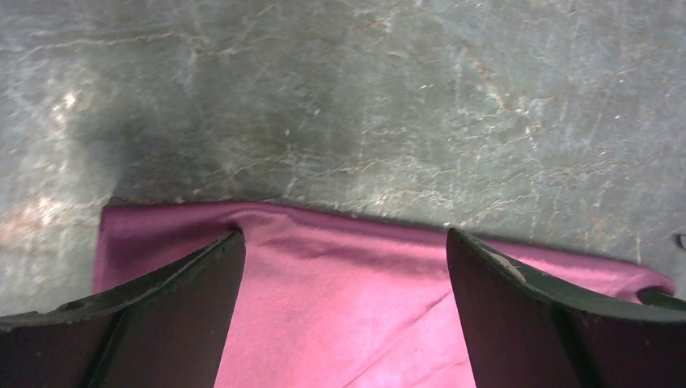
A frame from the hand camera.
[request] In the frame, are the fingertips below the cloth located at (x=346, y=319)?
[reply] no
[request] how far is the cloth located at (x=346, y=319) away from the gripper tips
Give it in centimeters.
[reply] 6.8
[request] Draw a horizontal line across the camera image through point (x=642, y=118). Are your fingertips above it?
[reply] no
